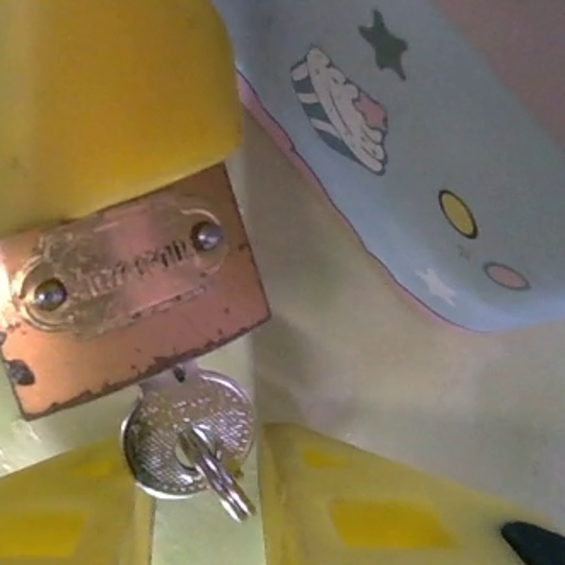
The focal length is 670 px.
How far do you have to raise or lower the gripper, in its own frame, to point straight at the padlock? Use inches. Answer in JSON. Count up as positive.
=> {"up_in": 1.3}
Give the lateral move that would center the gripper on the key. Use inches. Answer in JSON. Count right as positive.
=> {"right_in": -0.1}
